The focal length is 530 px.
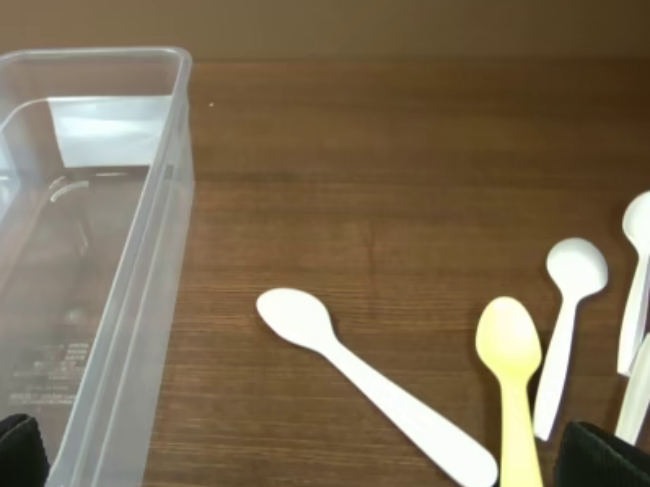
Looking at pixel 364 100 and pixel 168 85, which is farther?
pixel 364 100

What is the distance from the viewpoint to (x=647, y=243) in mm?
355

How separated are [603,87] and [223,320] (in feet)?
1.550

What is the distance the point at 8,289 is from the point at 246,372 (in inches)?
6.27

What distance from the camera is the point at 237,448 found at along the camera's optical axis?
9.65 inches

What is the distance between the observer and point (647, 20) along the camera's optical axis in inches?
22.93

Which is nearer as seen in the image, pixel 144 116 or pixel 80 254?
pixel 80 254

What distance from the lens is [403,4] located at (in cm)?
55.6

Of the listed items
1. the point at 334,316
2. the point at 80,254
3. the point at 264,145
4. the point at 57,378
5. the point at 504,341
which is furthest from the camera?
the point at 264,145

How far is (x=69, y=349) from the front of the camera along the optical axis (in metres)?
0.280

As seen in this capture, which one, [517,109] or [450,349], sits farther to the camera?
[517,109]

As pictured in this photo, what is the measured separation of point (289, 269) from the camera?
0.337m

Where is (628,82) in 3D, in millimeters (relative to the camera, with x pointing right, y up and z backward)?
(315, 168, -563)

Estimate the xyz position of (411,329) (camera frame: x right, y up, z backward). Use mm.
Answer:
(49, -49, -304)

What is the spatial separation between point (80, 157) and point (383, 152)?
24.2 centimetres

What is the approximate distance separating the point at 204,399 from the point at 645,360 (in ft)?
0.778

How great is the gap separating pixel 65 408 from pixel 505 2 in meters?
0.552

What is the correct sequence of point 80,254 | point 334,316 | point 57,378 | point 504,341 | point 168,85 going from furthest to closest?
point 168,85, point 80,254, point 334,316, point 504,341, point 57,378

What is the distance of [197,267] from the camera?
335 millimetres

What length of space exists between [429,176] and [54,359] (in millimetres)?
294

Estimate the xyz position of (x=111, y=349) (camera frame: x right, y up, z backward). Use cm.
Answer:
(-7.1, -3.5, -17.2)

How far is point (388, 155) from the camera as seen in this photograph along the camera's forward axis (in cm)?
44.4

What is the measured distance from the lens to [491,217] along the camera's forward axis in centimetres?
38.5
